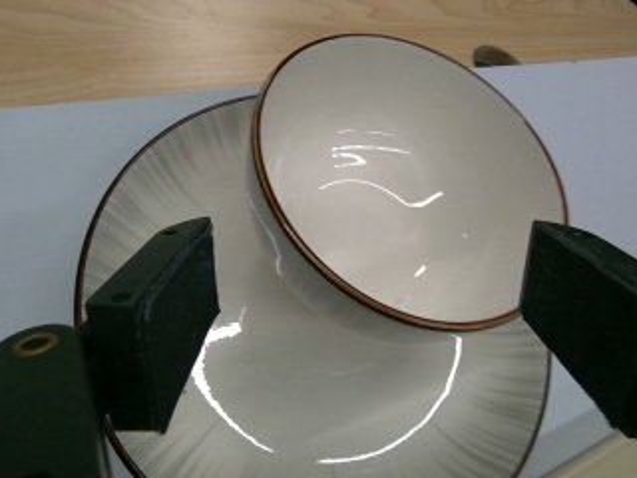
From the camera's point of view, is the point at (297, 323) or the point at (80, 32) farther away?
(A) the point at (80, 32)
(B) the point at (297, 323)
(A) the point at (80, 32)
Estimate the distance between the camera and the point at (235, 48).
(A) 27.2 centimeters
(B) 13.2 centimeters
(A) 27.2 centimeters
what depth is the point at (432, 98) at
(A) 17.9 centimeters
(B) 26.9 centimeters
(A) 17.9 centimeters
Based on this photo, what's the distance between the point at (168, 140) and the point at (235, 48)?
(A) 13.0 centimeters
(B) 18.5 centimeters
(A) 13.0 centimeters
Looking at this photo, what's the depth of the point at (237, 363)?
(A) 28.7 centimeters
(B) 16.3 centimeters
(B) 16.3 centimeters
